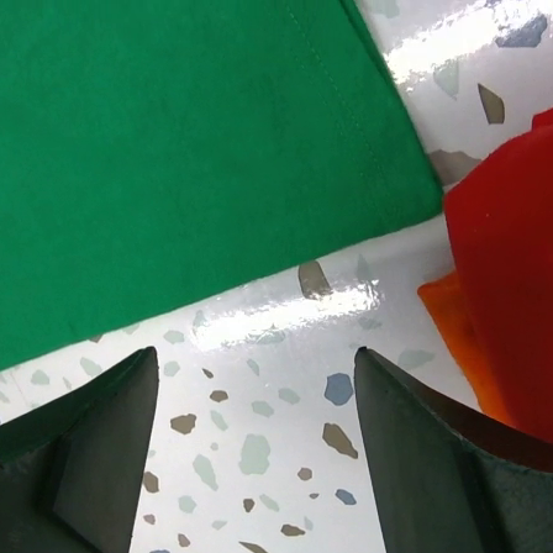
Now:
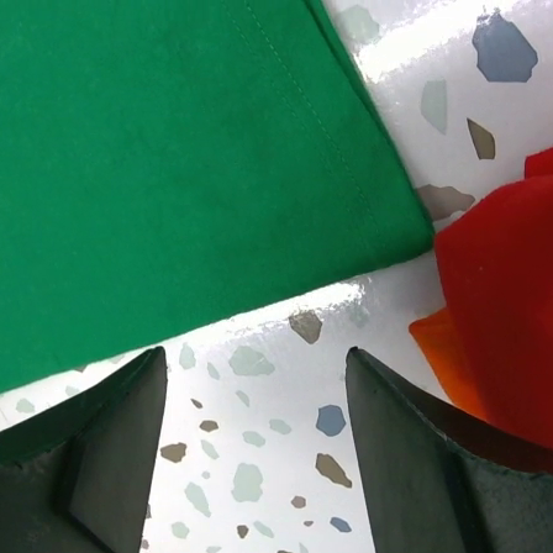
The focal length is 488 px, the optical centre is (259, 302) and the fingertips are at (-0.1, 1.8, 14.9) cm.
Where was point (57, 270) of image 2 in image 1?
[77, 240]
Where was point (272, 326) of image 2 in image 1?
[284, 293]
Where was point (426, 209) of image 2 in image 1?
[437, 173]
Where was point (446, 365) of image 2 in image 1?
[455, 330]
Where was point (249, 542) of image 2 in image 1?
[255, 516]
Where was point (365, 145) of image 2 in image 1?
[379, 110]
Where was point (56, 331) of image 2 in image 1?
[73, 301]
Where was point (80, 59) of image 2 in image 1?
[109, 30]
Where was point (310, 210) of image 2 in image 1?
[324, 175]
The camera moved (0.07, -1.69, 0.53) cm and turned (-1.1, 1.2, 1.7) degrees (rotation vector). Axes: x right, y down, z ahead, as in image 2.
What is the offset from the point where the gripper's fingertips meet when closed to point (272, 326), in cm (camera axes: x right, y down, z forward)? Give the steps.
In image 1: (284, 293)
Lens distortion: small
Without the rotation = (284, 293) rotated by (1.1, -1.2, -1.7) degrees = (273, 283)
Shift in y = 283 - 326 = -43 px
Pixels from centre = 283 - 302 = -19 px
Depth = (focal length * move down - pixels from centre * move ahead) / shift = (488 * (-1.69) - (-19) * 0.53) / (-43) = (-824.72 - (-10.07)) / (-43) = -814.65 / (-43) = 18.9 cm
Right of the camera = (x - centre x) * depth / focal length = (272 - 259) * 18.9 / 488 = 0.5 cm
Down from the camera = (y - centre y) * depth / focal length = (326 - 302) * 18.9 / 488 = 0.9 cm
Offset = (right, down, depth) - fingertips = (0.5, 0.9, 18.9) - (-0.1, 1.8, 14.9) = (0.6, -0.9, 4.0) cm
Between the fingers? no
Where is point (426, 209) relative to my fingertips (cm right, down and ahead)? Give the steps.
In image 1: (437, 173)
Lens distortion: small
Without the rotation = (437, 173) rotated by (1.1, -1.2, -1.7) degrees = (422, 159)
Shift in y = 159 - 209 = -50 px
Pixels from centre = 159 - 302 = -143 px
Depth = (focal length * move down - pixels from centre * move ahead) / shift = (488 * (-1.69) - (-143) * 0.53) / (-50) = (-824.72 - (-75.79)) / (-50) = -748.93 / (-50) = 15.0 cm
Right of the camera = (x - centre x) * depth / focal length = (426 - 259) * 15.0 / 488 = 5.1 cm
Down from the camera = (y - centre y) * depth / focal length = (209 - 302) * 15.0 / 488 = -2.9 cm
Offset = (right, down, depth) - fingertips = (5.1, -2.9, 15.0) - (-0.1, 1.8, 14.9) = (5.2, -4.7, 0.1) cm
Between the fingers? no
